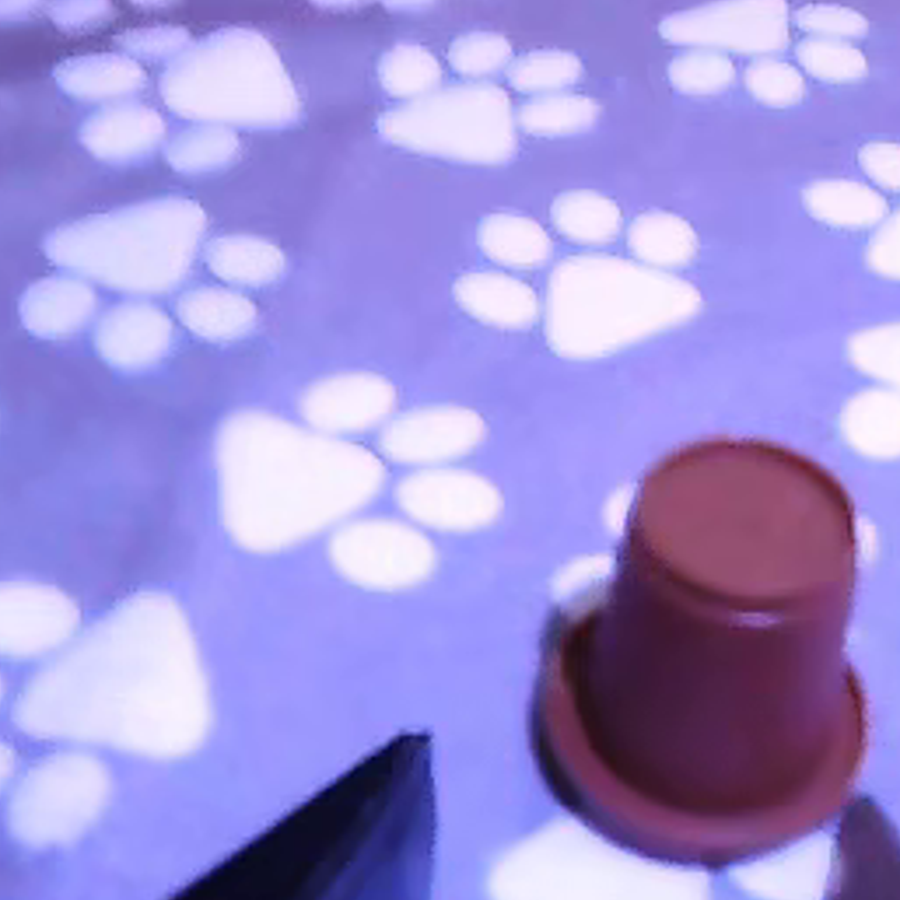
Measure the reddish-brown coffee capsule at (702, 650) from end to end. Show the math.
True size ~ 3.7 cm
Endpoints: (702, 442), (702, 859)
Size in the image = 859 - 442 = 417 px
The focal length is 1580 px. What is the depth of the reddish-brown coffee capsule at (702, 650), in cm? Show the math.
Depth = focal length * true size / size in the image = 1580 * 3.7 / 417 = 14.0 cm
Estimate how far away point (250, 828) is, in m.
0.145
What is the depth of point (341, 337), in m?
0.193
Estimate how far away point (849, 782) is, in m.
0.146
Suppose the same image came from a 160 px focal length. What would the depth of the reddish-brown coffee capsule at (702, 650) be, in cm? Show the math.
Depth = focal length * true size / size in the image = 160 * 3.7 / 417 = 1.4 cm
